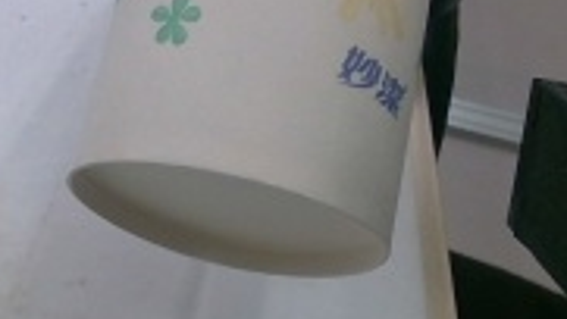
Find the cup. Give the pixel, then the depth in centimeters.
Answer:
(258, 14), 10.1 centimeters

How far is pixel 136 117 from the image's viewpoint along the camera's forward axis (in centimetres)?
10.0

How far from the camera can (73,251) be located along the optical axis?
0.789ft

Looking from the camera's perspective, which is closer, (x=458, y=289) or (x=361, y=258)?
(x=361, y=258)

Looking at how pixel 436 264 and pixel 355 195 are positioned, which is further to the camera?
pixel 436 264

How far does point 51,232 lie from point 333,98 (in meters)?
0.173

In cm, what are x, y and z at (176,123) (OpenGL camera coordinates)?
(-1.6, 0.5, -9.8)

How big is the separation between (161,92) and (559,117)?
0.055 metres

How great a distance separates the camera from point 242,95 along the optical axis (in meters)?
0.098

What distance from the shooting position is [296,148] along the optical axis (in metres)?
0.098

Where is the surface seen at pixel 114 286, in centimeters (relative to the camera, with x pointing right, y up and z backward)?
(-5.9, -4.4, -23.5)

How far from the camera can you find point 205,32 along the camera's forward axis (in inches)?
3.96

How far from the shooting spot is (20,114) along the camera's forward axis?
28.1 cm

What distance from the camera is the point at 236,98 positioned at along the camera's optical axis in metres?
0.098

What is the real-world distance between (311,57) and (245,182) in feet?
0.069

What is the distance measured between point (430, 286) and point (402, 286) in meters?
0.011

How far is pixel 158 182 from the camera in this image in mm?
103
